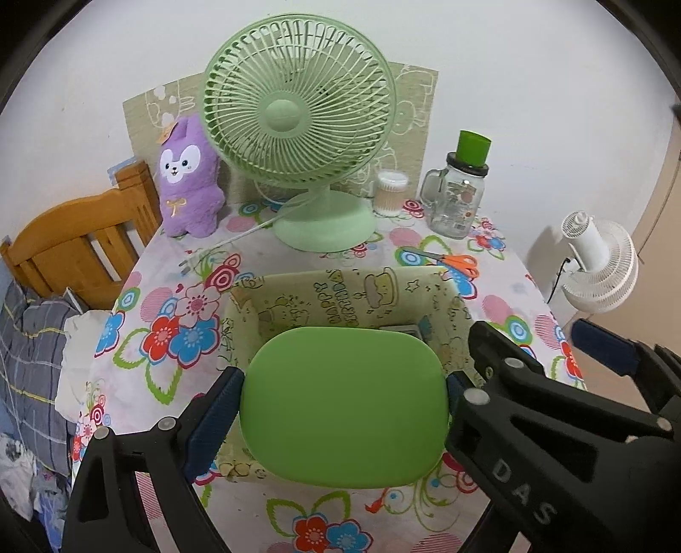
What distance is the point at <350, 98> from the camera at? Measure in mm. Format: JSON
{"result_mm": 188}

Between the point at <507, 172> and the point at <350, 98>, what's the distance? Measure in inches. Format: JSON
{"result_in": 19.0}

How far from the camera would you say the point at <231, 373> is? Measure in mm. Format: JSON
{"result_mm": 100}

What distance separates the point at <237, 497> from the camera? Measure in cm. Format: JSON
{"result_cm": 17.2}

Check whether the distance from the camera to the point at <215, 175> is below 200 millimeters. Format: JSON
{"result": false}

